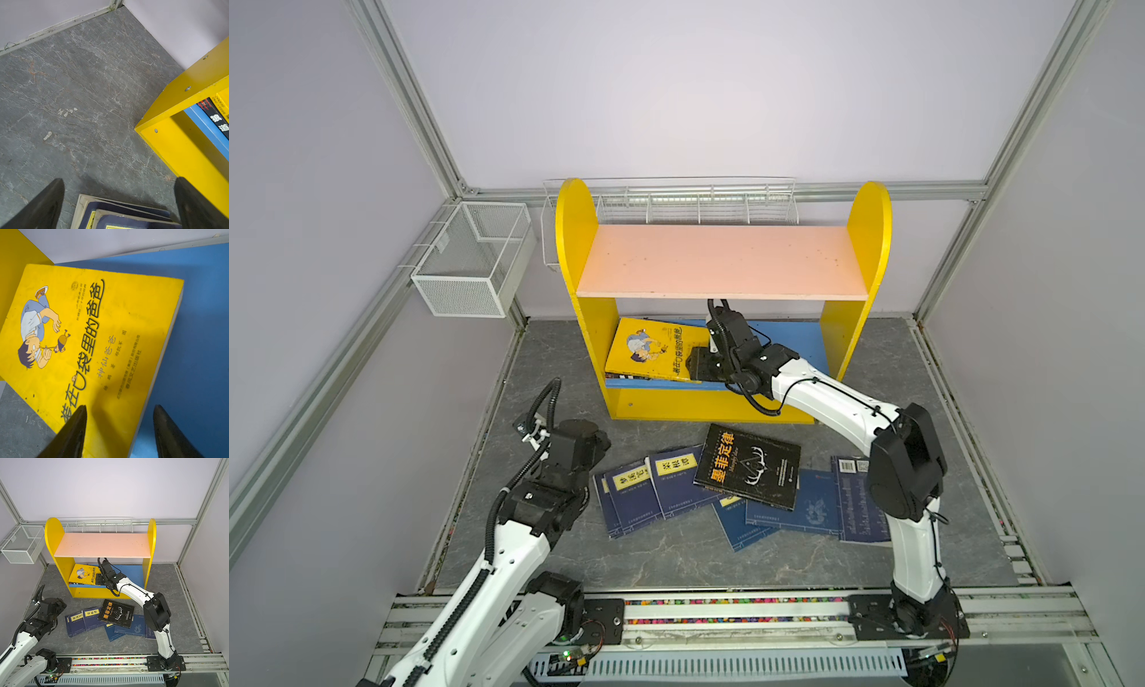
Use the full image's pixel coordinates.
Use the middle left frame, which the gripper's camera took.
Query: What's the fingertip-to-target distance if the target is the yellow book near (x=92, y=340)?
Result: Close to 0.057 m.
